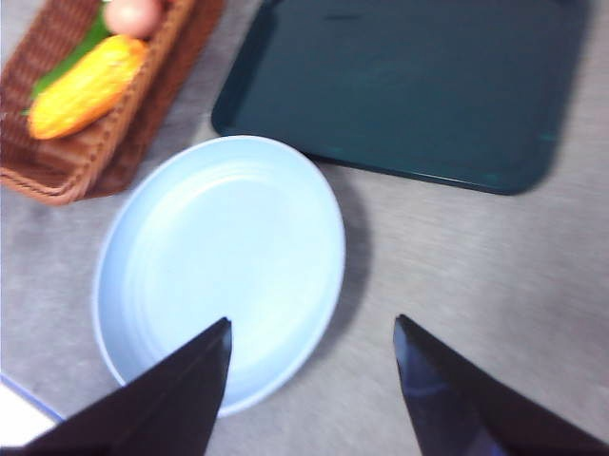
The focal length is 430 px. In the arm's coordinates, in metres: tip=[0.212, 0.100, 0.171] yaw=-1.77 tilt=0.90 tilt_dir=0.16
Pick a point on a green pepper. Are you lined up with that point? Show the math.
Green pepper: pixel (98, 32)
Where the gripper would land, going straight down: (416, 383)
Error right in the image ≈ -0.275 m
Error up in the image ≈ 0.338 m
Image right, in the arm's axes = (cos(yaw), sin(yaw)) = (cos(-1.77), sin(-1.77)) = (-0.198, -0.980)
Image up, in the arm's axes = (-sin(yaw), cos(yaw)) = (0.980, -0.198)
Move = error right · image right + error up · image up = -0.275 · (-0.198, -0.980) + 0.338 · (0.980, -0.198) = (0.386, 0.203) m
New position = tip + move = (0.212, 0.100) + (0.386, 0.203) = (0.598, 0.303) m
Distance to move = √(0.386² + 0.203²) = 0.436 m
Lined up (within 0.02 m)? 0.436 ≥ 0.02, so no
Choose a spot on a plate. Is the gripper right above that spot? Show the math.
Plate: pixel (231, 233)
Where the gripper would land, going straight down: (416, 383)
Error right in the image ≈ -0.130 m
Error up in the image ≈ 0.113 m
Image right, in the arm's axes = (cos(yaw), sin(yaw)) = (cos(-1.77), sin(-1.77)) = (-0.198, -0.980)
Image up, in the arm's axes = (-sin(yaw), cos(yaw)) = (0.980, -0.198)
Move = error right · image right + error up · image up = -0.130 · (-0.198, -0.980) + 0.113 · (0.980, -0.198) = (0.136, 0.105) m
New position = tip + move = (0.212, 0.100) + (0.136, 0.105) = (0.348, 0.205) m
Distance to move = √(0.136² + 0.105²) = 0.172 m
Lined up (within 0.02 m)? 0.172 ≥ 0.02, so no
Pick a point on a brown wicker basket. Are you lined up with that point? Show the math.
Brown wicker basket: pixel (93, 161)
Where the gripper would land, going straight down: (416, 383)
Error right in the image ≈ -0.213 m
Error up in the image ≈ 0.158 m
Image right, in the arm's axes = (cos(yaw), sin(yaw)) = (cos(-1.77), sin(-1.77)) = (-0.198, -0.980)
Image up, in the arm's axes = (-sin(yaw), cos(yaw)) = (0.980, -0.198)
Move = error right · image right + error up · image up = -0.213 · (-0.198, -0.980) + 0.158 · (0.980, -0.198) = (0.197, 0.177) m
New position = tip + move = (0.212, 0.100) + (0.197, 0.177) = (0.409, 0.277) m
Distance to move = √(0.197² + 0.177²) = 0.265 m
Lined up (within 0.02 m)? 0.265 ≥ 0.02, so no
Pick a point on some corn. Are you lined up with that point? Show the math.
Corn: pixel (91, 87)
Where the gripper would land, going straight down: (416, 383)
Error right in the image ≈ -0.253 m
Error up in the image ≈ 0.253 m
Image right, in the arm's axes = (cos(yaw), sin(yaw)) = (cos(-1.77), sin(-1.77)) = (-0.198, -0.980)
Image up, in the arm's axes = (-sin(yaw), cos(yaw)) = (0.980, -0.198)
Move = error right · image right + error up · image up = -0.253 · (-0.198, -0.980) + 0.253 · (0.980, -0.198) = (0.298, 0.198) m
New position = tip + move = (0.212, 0.100) + (0.298, 0.198) = (0.510, 0.298) m
Distance to move = √(0.298² + 0.198²) = 0.358 m
Lined up (within 0.02 m)? 0.358 ≥ 0.02, so no
